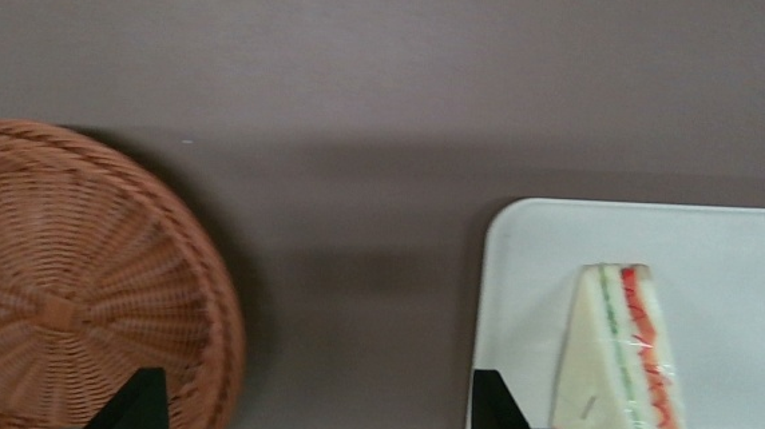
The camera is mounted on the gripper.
Q: Should the jaws be shifted right to match up with the cream tray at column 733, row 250? Return a boolean.
A: true
Q: can u tell if the reddish-brown wicker basket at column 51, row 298 is left or right of gripper
A: left
Q: Am I, at my fingertips, closer than 50 centimetres to the sandwich? Return a boolean.
A: true
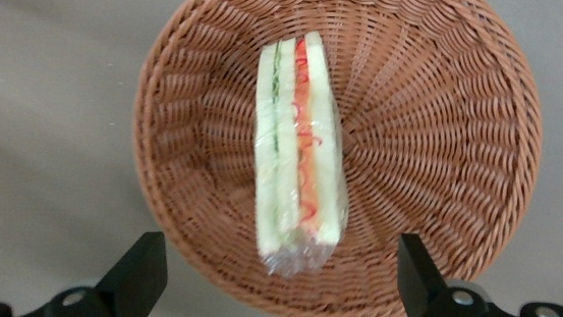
Q: Should the jaws be shifted right to match up with the basket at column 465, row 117? Return a boolean.
A: true
Q: Am I, at my fingertips, closer than 6 centimetres to the sandwich? Return a boolean.
A: false
